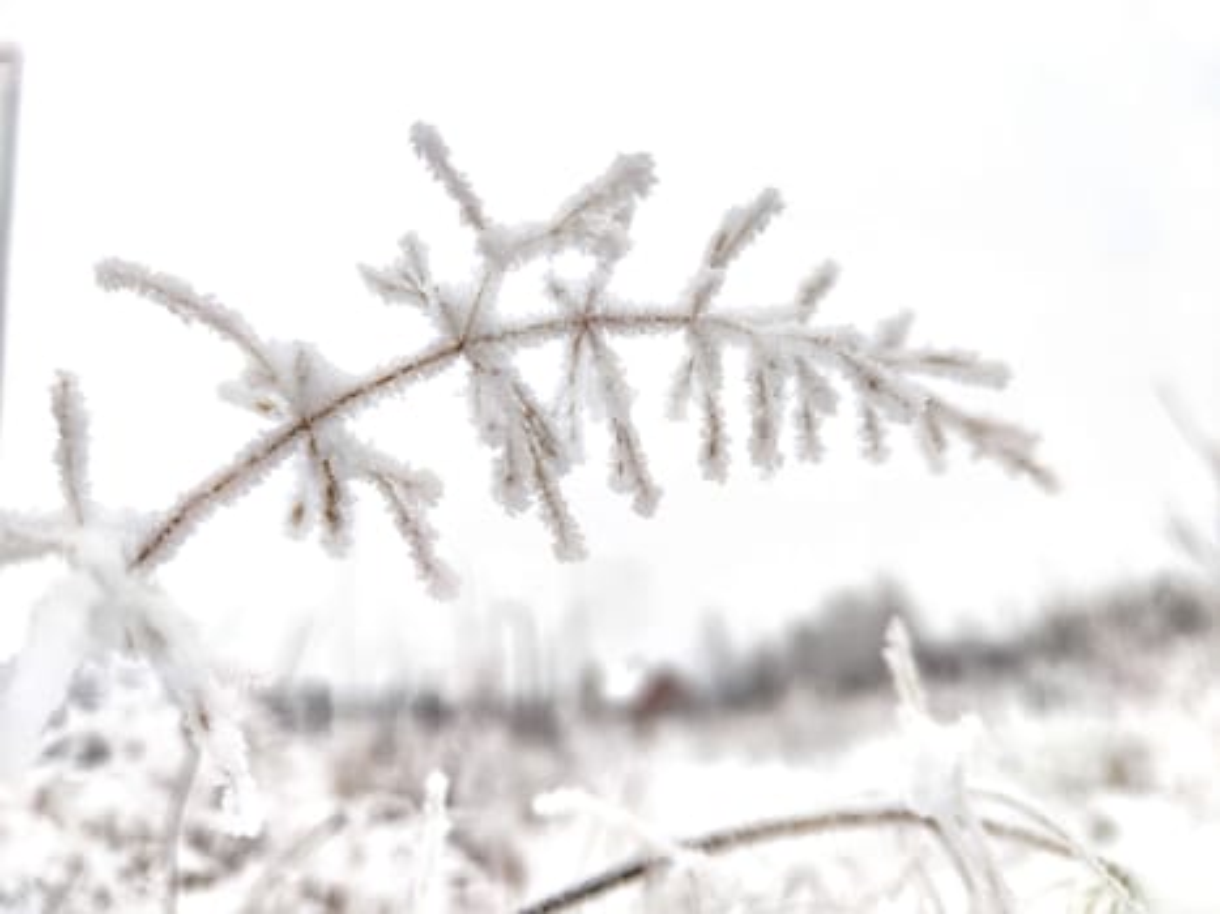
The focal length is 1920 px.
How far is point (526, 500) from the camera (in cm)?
24.7
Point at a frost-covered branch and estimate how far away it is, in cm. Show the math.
Location: (591, 369)
Edge pixels: (105, 283), (999, 369)
Size in pixels = √((999 - 105)² + (369 - 283)²) = 898 px
True size ≈ 11.5 cm
Distance = focal length · true size / size in pixels = 1920 · 11.5 / 898 = 24.6 cm
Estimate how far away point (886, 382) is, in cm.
25.3
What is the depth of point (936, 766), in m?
0.283
